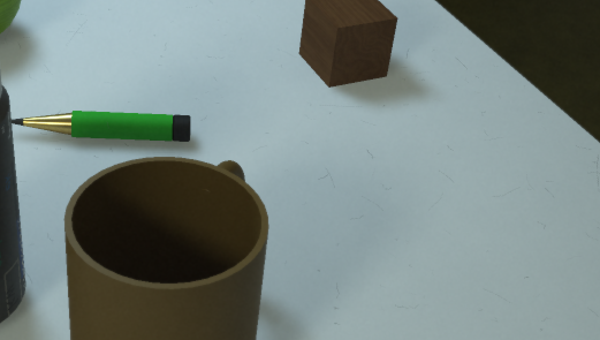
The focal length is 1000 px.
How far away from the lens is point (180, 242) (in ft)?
1.570

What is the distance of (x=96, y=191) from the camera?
0.437 metres

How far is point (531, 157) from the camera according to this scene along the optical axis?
637 mm

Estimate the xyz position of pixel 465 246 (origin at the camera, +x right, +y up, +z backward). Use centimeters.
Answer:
(9.2, -4.2, -56.1)

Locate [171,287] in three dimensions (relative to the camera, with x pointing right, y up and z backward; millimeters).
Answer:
(-50, -45, -385)

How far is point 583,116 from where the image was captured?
7.453 ft

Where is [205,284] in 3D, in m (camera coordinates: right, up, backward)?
(-0.037, -0.044, -0.389)

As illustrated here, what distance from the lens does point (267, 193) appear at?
0.580 m

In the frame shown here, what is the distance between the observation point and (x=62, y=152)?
0.590 m

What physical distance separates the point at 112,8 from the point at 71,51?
66 mm

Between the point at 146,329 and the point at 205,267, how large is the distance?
89 millimetres

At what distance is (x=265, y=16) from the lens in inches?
29.37

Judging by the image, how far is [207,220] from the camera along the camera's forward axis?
466 mm

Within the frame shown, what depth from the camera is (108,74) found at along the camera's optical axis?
26.07 inches
